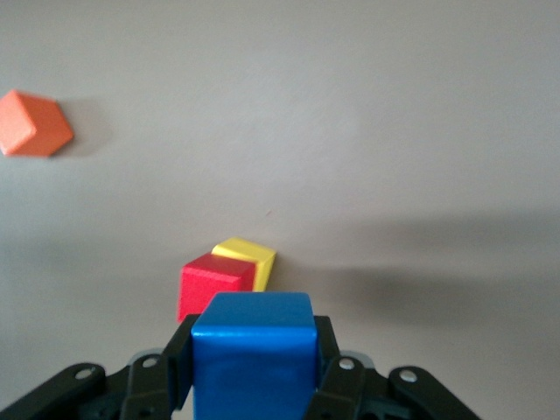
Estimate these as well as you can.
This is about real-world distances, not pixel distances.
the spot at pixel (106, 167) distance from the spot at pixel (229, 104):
16.2 cm
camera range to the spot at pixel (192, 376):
13.8 cm
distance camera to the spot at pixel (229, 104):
34.0 cm
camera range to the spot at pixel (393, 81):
30.5 cm
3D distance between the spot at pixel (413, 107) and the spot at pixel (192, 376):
27.9 cm
